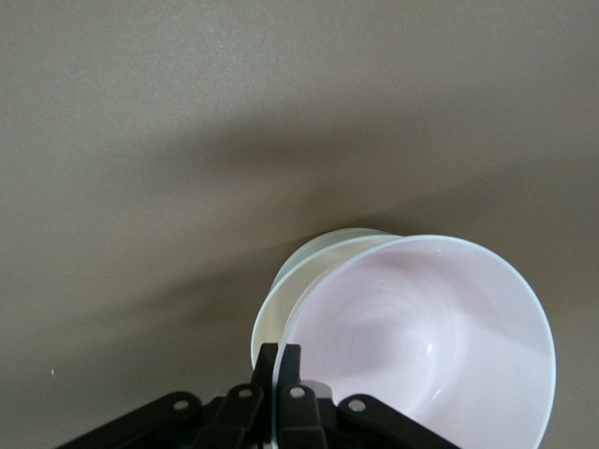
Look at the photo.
Q1. Tell which is farther away: the spot at pixel (x=343, y=377) or the spot at pixel (x=226, y=385).
A1. the spot at pixel (x=226, y=385)

Q2. What's the spatial distance between the spot at pixel (x=542, y=166) and the spot at pixel (x=536, y=253)?
A2. 5.8 cm

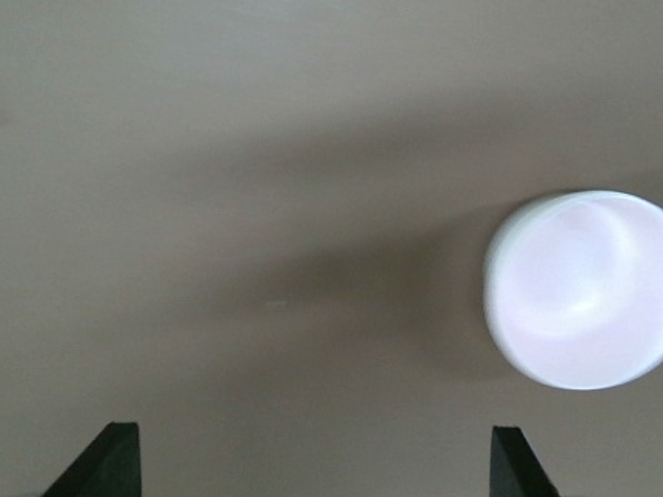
Q3. What's the spatial distance between the spot at pixel (x=82, y=211) and the spot at pixel (x=554, y=250)?
A3. 29.5 cm

